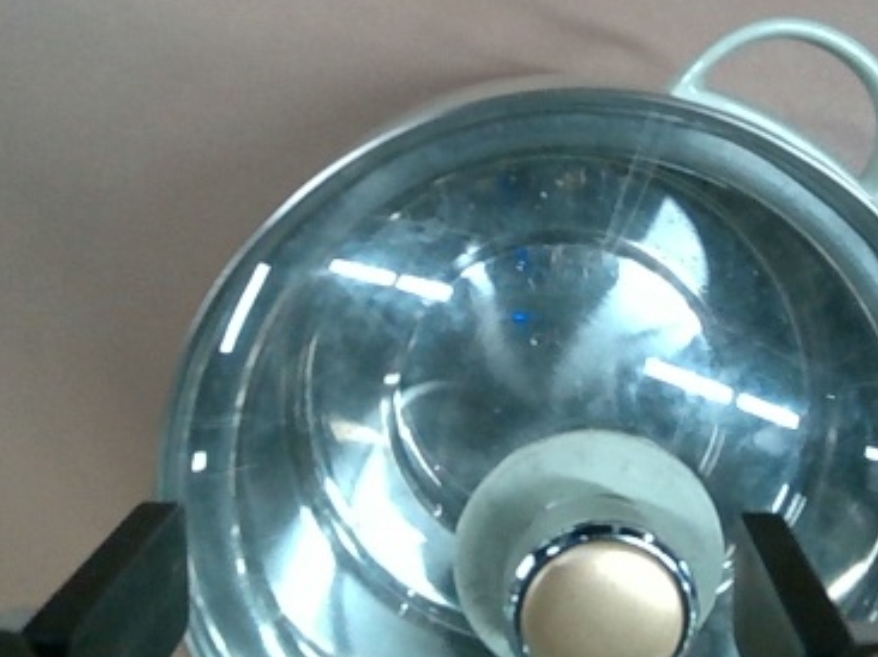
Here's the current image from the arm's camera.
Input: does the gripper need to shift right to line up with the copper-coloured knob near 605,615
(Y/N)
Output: Y
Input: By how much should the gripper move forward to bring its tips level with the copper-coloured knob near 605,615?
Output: 42 millimetres
